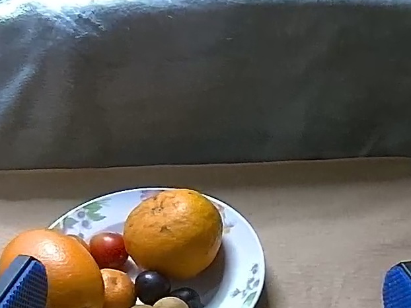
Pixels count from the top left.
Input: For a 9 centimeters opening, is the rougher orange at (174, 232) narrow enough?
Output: yes
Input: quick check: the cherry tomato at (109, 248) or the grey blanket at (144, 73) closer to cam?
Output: cherry tomato
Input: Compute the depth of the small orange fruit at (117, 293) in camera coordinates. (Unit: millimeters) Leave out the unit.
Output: 260
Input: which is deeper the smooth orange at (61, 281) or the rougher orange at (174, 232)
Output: rougher orange
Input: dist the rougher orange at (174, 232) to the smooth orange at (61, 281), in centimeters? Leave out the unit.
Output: 8.8
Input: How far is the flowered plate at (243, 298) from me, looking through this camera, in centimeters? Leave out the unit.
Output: 25.7
